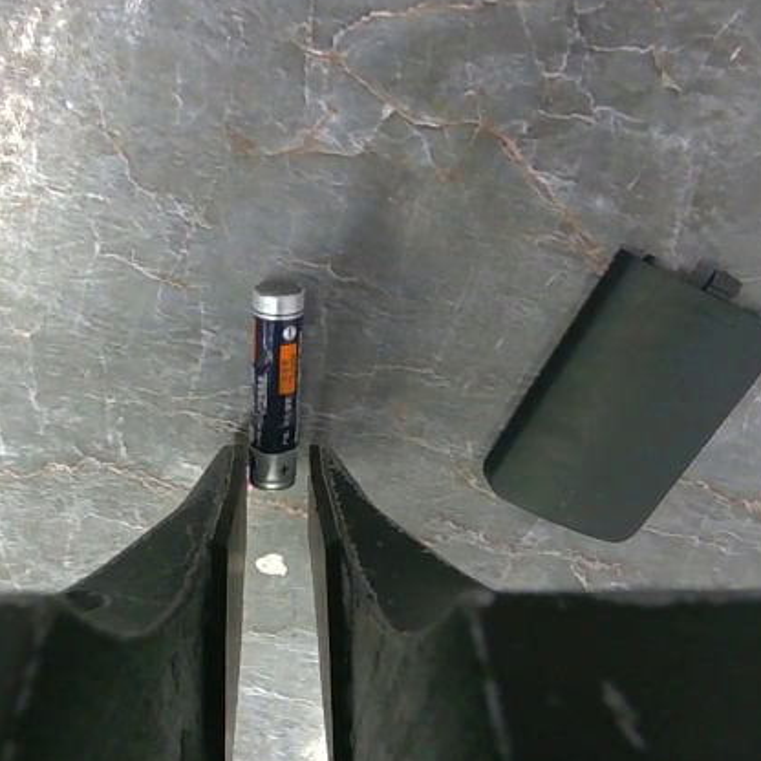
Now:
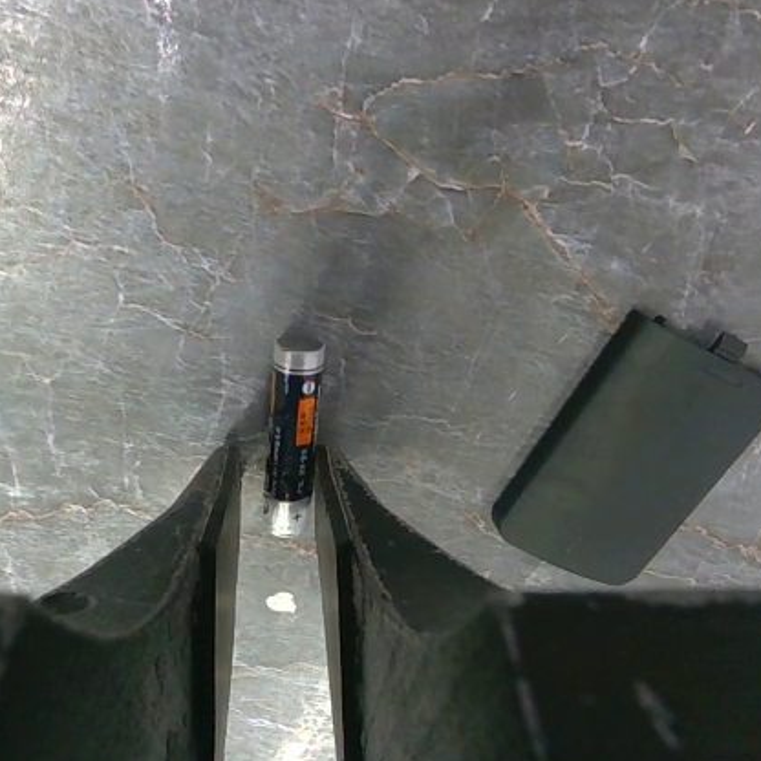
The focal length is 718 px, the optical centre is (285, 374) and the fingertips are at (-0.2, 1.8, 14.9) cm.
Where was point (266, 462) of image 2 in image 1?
[251, 416]
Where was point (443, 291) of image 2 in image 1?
[423, 234]
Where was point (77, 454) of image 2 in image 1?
[60, 411]
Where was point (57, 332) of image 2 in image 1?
[35, 283]
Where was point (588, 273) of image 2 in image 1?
[572, 212]
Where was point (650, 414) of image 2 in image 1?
[642, 358]
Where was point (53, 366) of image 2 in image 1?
[33, 320]
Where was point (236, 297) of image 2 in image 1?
[213, 244]
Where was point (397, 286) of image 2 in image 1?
[376, 229]
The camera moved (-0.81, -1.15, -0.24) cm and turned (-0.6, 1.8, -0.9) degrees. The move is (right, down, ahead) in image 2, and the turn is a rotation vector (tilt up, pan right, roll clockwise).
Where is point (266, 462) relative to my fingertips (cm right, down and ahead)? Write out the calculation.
Match in image 1: (251, 416)
Lens distortion: small
Corrected for the turn = (251, 416) rotated by (0.6, -1.8, 0.9) degrees = (228, 408)
Disparity in y = 408 - 462 = -54 px
Pixels from centre = 408 - 374 = 34 px
Depth = (focal length * move down - pixels from centre * move ahead) / disparity = (718 * (-1.15) - 34 * (-0.24)) / (-54) = (-825.7 - (-8.16)) / (-54) = -817.54 / (-54) = 15.1 cm
Right of the camera = (x - centre x) * depth / focal length = (266 - 285) * 15.1 / 718 = -0.4 cm
Down from the camera = (y - centre y) * depth / focal length = (462 - 374) * 15.1 / 718 = 1.9 cm
Offset = (right, down, depth) - fingertips = (-0.4, 1.9, 15.1) - (-0.2, 1.8, 14.9) = (-0.2, 0.1, 0.2) cm
Between the fingers? yes
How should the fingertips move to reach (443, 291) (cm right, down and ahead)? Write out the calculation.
Match in image 1: (423, 234)
Lens distortion: small
Corrected for the turn = (423, 234) rotated by (0.6, -1.8, 0.9) degrees = (402, 229)
Disparity in y = 229 - 291 = -62 px
Pixels from centre = 229 - 374 = -145 px
Depth = (focal length * move down - pixels from centre * move ahead) / disparity = (718 * (-1.15) - (-145) * (-0.24)) / (-62) = (-825.7 - 34.8) / (-62) = -860.5 / (-62) = 13.9 cm
Right of the camera = (x - centre x) * depth / focal length = (443 - 285) * 13.9 / 718 = 3.1 cm
Down from the camera = (y - centre y) * depth / focal length = (291 - 374) * 13.9 / 718 = -1.6 cm
Offset = (right, down, depth) - fingertips = (3.1, -1.6, 13.9) - (-0.2, 1.8, 14.9) = (3.3, -3.4, -1.0) cm
Between the fingers? no
